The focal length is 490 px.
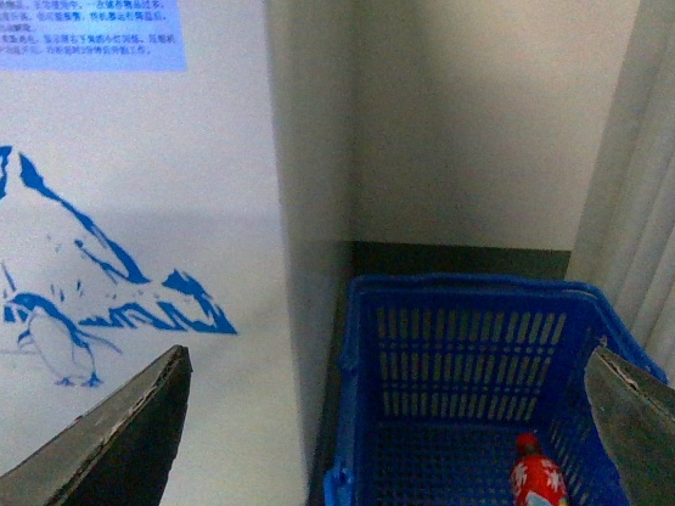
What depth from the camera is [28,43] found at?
25.1 centimetres

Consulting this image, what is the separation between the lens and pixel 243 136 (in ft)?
0.892

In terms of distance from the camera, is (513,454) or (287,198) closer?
(287,198)

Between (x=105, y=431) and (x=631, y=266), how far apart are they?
2.417 feet

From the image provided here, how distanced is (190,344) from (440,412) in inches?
19.69

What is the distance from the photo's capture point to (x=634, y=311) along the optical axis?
66.6 cm

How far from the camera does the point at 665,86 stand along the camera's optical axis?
585 millimetres

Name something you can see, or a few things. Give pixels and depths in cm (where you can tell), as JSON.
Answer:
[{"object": "drink", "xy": [541, 494], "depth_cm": 59.7}, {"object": "blue crate", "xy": [466, 293]}]

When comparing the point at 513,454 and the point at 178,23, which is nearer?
the point at 178,23

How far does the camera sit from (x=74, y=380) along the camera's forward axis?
1.231ft

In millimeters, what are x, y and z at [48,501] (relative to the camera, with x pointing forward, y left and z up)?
(62, 37, -32)

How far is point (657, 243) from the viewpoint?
608 millimetres

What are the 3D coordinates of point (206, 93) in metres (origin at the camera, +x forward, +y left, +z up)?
(0.259, 0.070, 0.085)

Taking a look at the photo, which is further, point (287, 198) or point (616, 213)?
point (616, 213)

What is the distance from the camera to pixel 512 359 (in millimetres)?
680

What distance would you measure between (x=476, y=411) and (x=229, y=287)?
541 millimetres

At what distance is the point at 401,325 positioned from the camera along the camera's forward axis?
66.6cm

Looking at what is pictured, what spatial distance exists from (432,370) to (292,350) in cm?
39.6
